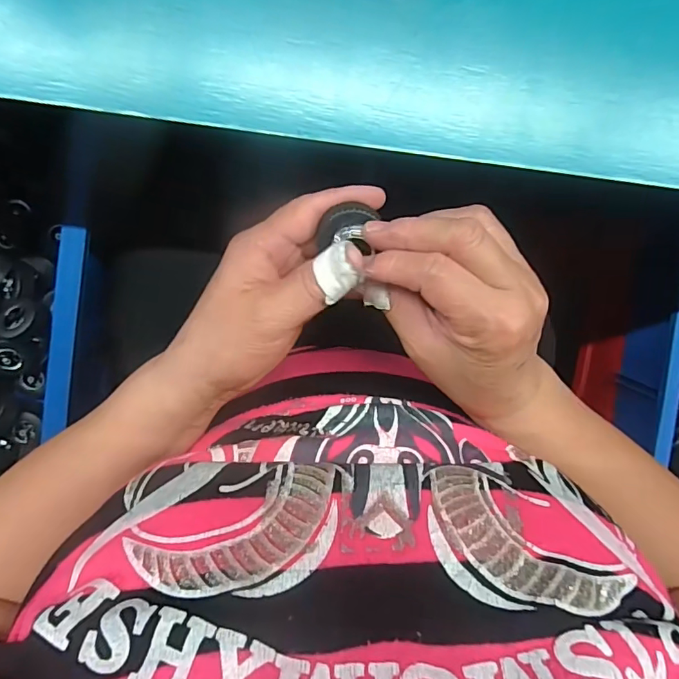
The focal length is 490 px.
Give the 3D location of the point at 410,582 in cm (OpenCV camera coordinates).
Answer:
(2.7, 9.0, 19.0)

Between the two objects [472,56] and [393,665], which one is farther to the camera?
[472,56]

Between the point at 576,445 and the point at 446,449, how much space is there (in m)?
0.08

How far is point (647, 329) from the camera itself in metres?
0.51

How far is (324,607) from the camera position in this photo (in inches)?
7.14

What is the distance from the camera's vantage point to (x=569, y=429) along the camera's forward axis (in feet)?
0.95

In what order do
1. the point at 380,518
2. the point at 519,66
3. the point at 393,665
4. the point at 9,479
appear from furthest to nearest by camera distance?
the point at 9,479 > the point at 519,66 > the point at 380,518 > the point at 393,665

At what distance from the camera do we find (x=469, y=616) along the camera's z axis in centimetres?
18.1

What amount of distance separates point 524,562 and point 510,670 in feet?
0.13

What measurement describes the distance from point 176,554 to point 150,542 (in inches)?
0.49

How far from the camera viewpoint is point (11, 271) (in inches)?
16.50

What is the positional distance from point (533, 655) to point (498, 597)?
0.066ft

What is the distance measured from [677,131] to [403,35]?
6.01 inches

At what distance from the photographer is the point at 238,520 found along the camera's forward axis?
8.14 inches

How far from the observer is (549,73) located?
0.24 metres

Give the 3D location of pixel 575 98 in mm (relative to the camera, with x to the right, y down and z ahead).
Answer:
(119, -122, 239)

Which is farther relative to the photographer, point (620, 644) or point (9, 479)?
point (9, 479)

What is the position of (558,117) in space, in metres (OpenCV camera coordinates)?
(0.110, -0.112, 0.239)

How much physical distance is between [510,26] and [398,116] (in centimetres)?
7.2

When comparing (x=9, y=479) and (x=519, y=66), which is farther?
(x=9, y=479)

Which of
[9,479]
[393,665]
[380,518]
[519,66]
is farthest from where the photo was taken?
[9,479]

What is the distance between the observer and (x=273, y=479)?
22.4cm

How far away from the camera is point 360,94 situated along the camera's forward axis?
228mm
